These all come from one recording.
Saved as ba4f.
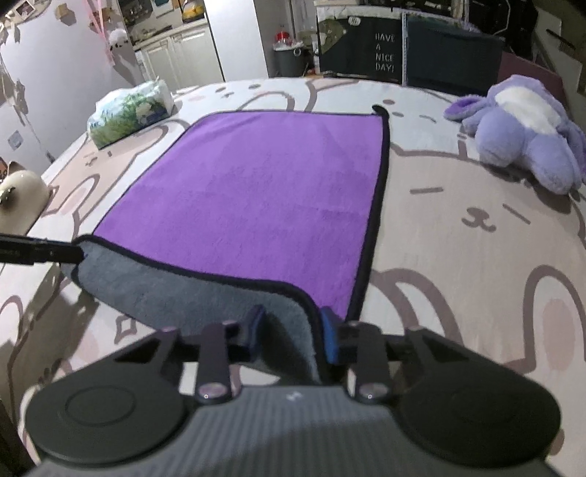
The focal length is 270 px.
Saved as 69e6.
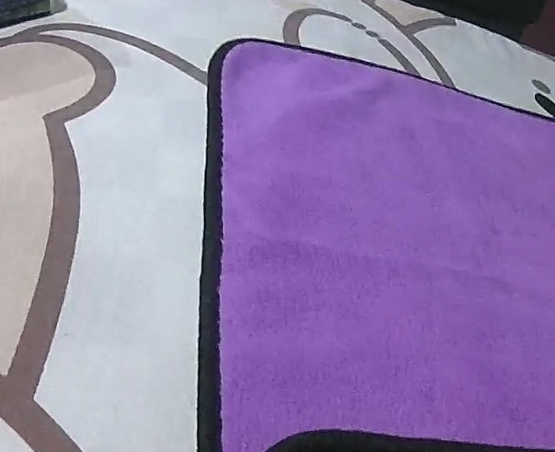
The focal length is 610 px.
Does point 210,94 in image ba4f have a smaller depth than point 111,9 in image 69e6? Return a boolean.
False
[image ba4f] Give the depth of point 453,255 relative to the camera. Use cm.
Roughly 18.7 cm.
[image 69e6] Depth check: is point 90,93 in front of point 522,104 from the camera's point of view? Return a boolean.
True
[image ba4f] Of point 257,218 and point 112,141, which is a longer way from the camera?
Point 112,141.
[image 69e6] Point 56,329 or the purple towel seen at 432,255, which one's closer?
Point 56,329.
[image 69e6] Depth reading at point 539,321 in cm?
Roughly 26.0 cm.
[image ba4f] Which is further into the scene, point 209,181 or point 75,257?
Point 209,181.
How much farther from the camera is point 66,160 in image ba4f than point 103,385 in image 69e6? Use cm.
27.9 cm.
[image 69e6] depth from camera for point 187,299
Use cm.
Roughly 22.0 cm.
